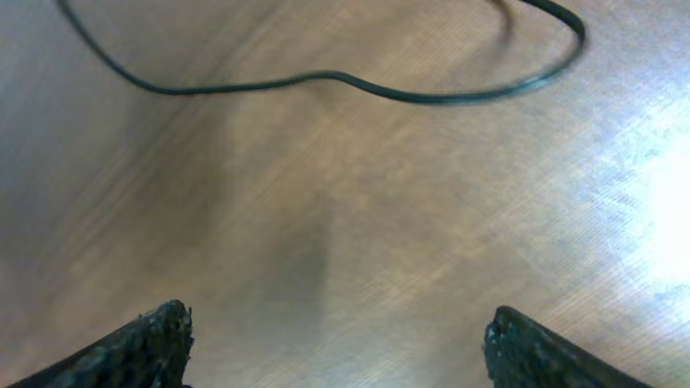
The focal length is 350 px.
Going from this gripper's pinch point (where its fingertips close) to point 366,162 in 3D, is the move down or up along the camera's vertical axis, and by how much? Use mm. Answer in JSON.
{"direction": "up", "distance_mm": 54}

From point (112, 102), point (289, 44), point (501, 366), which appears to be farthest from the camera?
point (112, 102)

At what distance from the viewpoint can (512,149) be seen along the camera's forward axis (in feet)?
0.608

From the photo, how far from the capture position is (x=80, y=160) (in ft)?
0.944

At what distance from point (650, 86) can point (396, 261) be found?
152 millimetres

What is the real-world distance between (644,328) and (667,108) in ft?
0.352

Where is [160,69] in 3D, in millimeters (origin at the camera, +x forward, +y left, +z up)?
(256, 134, 91)

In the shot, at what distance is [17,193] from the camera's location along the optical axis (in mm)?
317

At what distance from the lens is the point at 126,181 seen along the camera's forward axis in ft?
0.895

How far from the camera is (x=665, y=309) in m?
0.168

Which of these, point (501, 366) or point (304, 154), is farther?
point (304, 154)

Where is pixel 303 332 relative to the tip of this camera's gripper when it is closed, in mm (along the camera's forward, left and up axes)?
(136, 25, -57)

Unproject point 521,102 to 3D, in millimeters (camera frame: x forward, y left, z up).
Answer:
(182, -94, 47)

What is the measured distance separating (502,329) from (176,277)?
0.241 meters

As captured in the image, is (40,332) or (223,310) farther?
(40,332)

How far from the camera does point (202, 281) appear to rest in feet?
0.834

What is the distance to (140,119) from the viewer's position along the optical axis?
264 mm

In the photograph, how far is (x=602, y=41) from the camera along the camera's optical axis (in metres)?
0.170

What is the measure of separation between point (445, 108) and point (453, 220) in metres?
0.063

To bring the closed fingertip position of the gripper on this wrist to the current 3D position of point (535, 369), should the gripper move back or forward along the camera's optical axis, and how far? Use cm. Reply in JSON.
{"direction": "back", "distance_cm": 2.1}

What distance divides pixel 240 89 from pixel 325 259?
12.6 cm

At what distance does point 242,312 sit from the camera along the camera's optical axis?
24.5cm

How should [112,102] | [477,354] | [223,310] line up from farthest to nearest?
1. [112,102]
2. [223,310]
3. [477,354]

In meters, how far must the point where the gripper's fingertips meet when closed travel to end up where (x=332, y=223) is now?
0.126

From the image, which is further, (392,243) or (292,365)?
(292,365)

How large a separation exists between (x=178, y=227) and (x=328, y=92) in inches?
5.88

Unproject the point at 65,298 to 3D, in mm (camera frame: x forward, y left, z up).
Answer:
(304, 243, -92)
